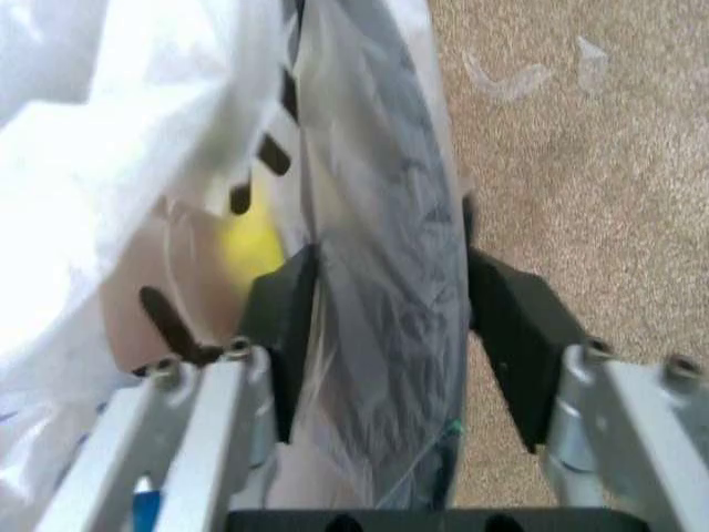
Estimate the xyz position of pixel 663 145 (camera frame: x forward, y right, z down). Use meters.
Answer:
(0.286, 0.252, -0.074)

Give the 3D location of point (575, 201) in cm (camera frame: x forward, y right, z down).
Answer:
(29.7, 18.8, -4.2)

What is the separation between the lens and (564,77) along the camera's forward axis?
312 mm

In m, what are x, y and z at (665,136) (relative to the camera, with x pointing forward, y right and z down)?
(0.286, 0.254, -0.080)

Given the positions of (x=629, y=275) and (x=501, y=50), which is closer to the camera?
(x=629, y=275)

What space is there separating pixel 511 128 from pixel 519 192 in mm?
45

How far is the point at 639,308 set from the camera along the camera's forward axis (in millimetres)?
277

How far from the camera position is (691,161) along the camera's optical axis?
0.280m

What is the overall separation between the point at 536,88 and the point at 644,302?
159 millimetres

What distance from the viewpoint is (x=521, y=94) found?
31.9 cm

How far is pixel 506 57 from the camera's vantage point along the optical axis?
1.071 ft

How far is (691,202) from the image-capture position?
276mm

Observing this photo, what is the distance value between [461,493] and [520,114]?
250mm

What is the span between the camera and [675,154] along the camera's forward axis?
0.283m

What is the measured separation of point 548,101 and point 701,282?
0.156 metres

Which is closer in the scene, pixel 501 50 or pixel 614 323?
pixel 614 323

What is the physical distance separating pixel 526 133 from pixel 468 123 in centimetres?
5.1

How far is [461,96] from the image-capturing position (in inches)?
13.08

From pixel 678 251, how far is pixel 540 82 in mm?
149

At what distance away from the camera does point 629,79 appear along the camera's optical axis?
0.298 m
